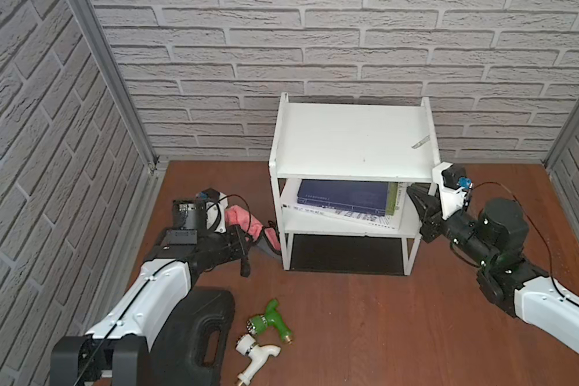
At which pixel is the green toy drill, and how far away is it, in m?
(257, 324), 0.883 m
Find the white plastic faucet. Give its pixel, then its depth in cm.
(257, 354), 86.0 cm
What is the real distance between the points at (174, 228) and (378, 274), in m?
0.492
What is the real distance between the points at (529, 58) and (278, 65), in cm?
60.6
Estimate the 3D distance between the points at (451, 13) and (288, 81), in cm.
41.3
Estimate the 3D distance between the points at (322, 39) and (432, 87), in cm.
31.0
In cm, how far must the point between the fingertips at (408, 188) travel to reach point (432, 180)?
10.4
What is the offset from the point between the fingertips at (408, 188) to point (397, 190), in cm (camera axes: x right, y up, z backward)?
-0.3, -0.1, -10.4
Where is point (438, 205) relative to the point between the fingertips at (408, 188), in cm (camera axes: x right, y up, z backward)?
3.3, -3.0, 9.5
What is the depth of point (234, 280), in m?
0.981
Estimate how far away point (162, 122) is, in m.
1.171
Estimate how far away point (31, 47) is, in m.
0.763
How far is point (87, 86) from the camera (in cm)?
95.3
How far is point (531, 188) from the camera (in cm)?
118.6
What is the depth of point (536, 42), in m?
0.983
